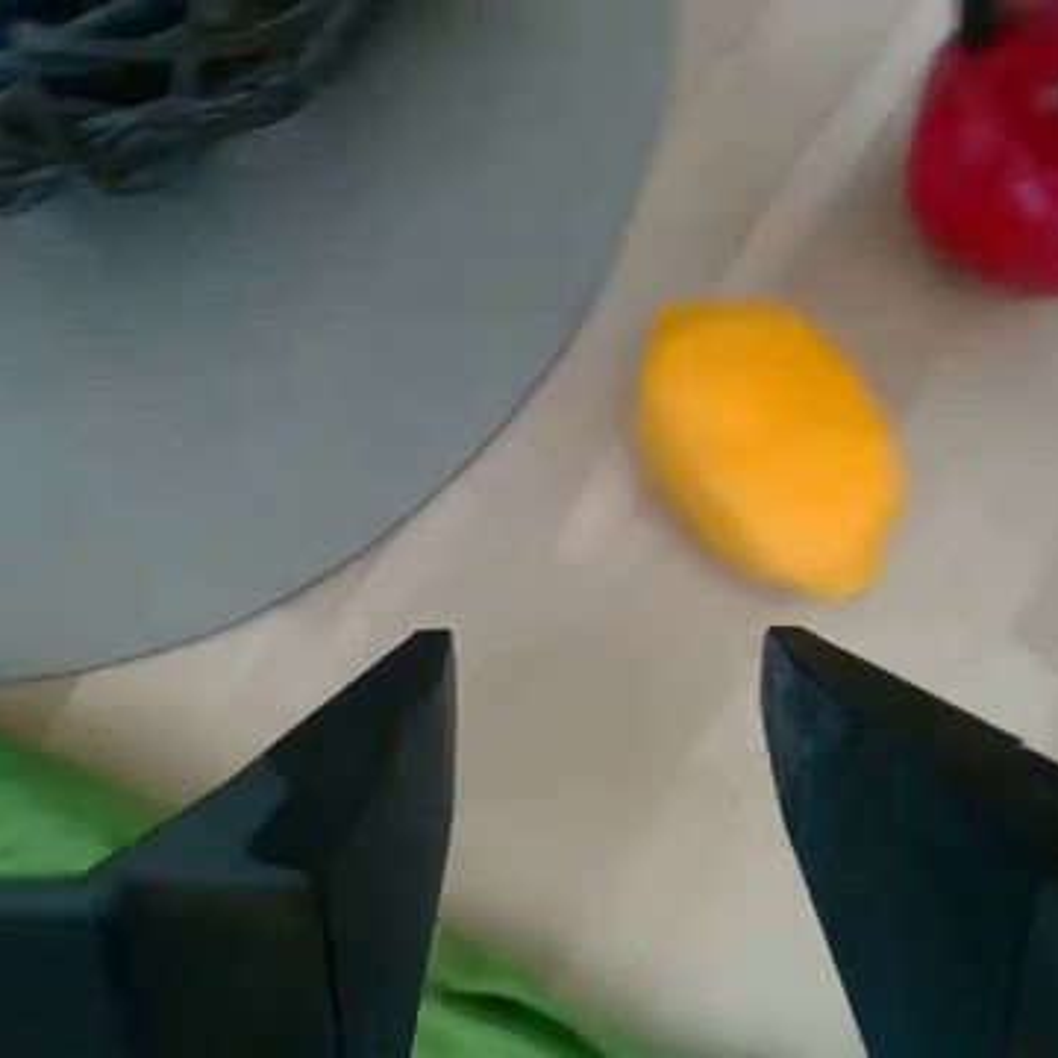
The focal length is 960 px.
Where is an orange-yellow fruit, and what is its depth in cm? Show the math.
Position in the image: (762, 424)
Edge pixels: (638, 396), (902, 485)
Span in pixels = sqrt((902 - 638)^2 + (485 - 396)^2) = 279 px
Real span: about 6.1 cm
Depth = focal length * real span / span in pixels = 960 * 6.1 / 279 = 21.0 cm
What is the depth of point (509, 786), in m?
0.243
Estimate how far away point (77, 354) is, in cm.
25.8
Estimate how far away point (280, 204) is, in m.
0.260
